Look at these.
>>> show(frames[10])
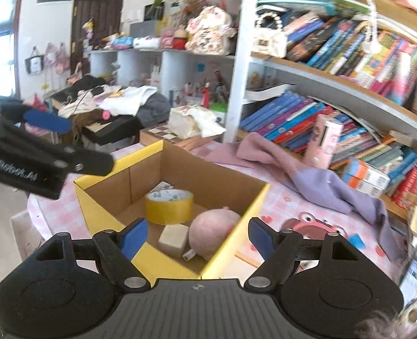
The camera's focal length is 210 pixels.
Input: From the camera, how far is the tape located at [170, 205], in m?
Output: 0.346
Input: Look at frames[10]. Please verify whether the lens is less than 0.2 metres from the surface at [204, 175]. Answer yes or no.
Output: no
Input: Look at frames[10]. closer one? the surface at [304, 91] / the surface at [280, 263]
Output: surface at [280, 263]
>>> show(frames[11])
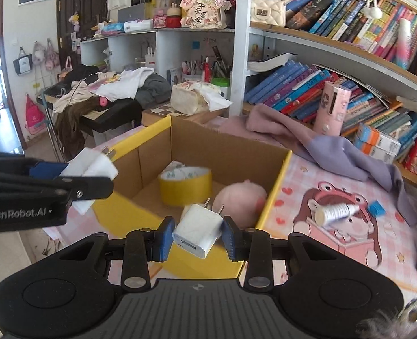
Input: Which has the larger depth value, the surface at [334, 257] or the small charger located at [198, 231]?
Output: small charger located at [198, 231]
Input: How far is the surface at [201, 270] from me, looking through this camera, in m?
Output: 0.208
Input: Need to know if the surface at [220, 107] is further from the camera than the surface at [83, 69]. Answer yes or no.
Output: no
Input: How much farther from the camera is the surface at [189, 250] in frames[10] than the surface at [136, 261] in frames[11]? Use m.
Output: 0.269
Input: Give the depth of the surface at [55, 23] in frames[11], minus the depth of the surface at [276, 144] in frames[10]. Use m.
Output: 0.767
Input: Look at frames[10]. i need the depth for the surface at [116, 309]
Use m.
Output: 0.042
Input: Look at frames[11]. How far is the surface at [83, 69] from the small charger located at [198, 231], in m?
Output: 1.041
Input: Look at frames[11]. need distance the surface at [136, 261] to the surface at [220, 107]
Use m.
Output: 0.507
